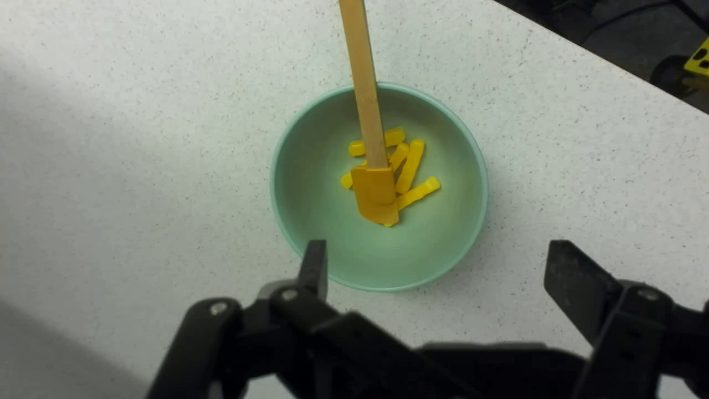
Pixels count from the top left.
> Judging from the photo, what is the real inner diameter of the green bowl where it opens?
~15.8 cm
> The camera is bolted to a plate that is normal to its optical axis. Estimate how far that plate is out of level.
~21 deg
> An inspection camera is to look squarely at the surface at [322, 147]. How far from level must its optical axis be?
~32 deg
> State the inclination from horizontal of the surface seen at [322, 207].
~60 deg
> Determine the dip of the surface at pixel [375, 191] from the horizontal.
~28 deg
